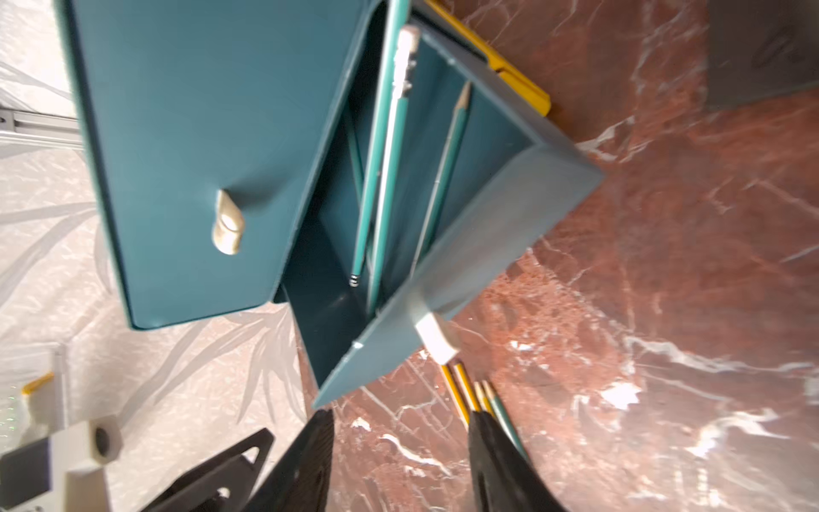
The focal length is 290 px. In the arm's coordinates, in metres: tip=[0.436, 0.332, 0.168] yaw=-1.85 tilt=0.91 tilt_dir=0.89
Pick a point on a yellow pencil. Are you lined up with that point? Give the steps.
Yellow pencil: at (462, 409)
Where the gripper would land if lowered vertically: (579, 315)
Gap right in the picture ≈ -0.086 m
Gap up in the picture ≈ -0.108 m
Picture right, in the arm's axes = (cos(yaw), sin(yaw)) = (cos(-1.85), sin(-1.85)) = (-0.276, -0.961)
Picture up, in the arm's axes = (-sin(yaw), cos(yaw)) = (0.961, -0.276)
Move = gap right · picture right + gap up · picture up = -0.086 · (-0.276, -0.961) + (-0.108) · (0.961, -0.276) = (-0.080, 0.112) m
Goal = tip + move = (0.436, 0.332) + (-0.080, 0.112) = (0.356, 0.444) m
Length of the move = √((-0.080)² + 0.112²) = 0.138 m
Lined up (within 0.02 m)? 0.138 ≥ 0.02, so no
